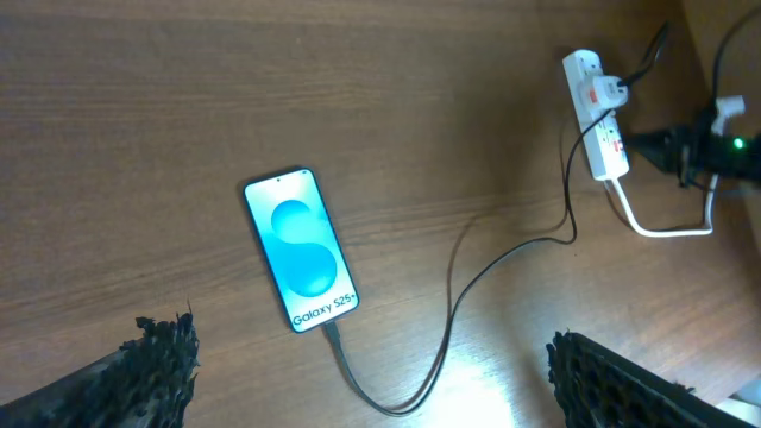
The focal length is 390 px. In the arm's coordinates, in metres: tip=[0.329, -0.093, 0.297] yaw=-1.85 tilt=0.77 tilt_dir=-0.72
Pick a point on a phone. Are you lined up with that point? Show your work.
Phone: pixel (283, 200)
Going straight down, the gripper lands at: (257, 313)
Offset right in the picture: about 0.016 m
Offset up in the picture: about 0.114 m
Picture right, in the arm's axes = (cos(yaw), sin(yaw)) = (cos(-1.85), sin(-1.85)) = (-0.276, -0.961)
Picture up, in the arm's axes = (-sin(yaw), cos(yaw)) = (0.961, -0.276)
Move = offset right * picture right + offset up * picture up = 0.016 * (-0.276, -0.961) + 0.114 * (0.961, -0.276) = (0.105, -0.047) m
Goal = tip + move = (0.329, -0.093) + (0.105, -0.047) = (0.434, -0.140) m
Length of the move = sqrt(0.105^2 + (-0.047)^2) = 0.115 m
Lined up (within 0.02 m)? 0.115 >= 0.02, so no
